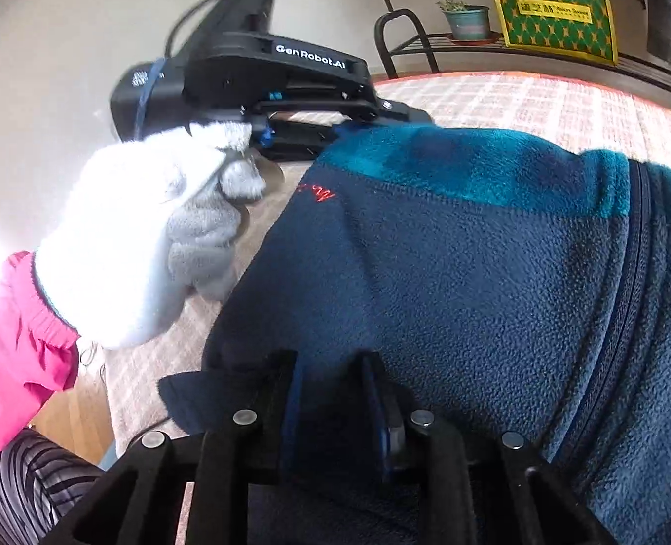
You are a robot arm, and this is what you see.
In terms of depth, which comes first from the camera: pixel (126, 361) or pixel (565, 402)? Use a full sentence.
Of pixel (565, 402) and pixel (126, 361), the one nearer the lens is pixel (565, 402).
how far between pixel (126, 361) and pixel (285, 29)
No need to be exact. Tell me briefly.
Between pixel (126, 361) and pixel (285, 29), the distance is 78 in.
Which is nearer to the camera, would you say: pixel (439, 511) or pixel (407, 380)? Use a full sentence.
Between pixel (407, 380) and pixel (439, 511), the nearer to the camera turns out to be pixel (439, 511).
What distance separates pixel (460, 65) from the camera? No need to be exact. Tell me briefly.
By my estimate, pixel (460, 65) is 39 in from the camera.
Please report the distance between the lens and pixel (285, 29). No need to be exact. Tell me briefly.
Looking through the camera, pixel (285, 29) is about 57 in away.
Can you tell if pixel (460, 451) is more than 1 in away from the camera? Reply YES or NO.
YES
How far do you reckon pixel (460, 451) is from pixel (407, 380)? No need to be exact. Tell me briefly.
From pixel (460, 451) to pixel (407, 380) it is 2 in.
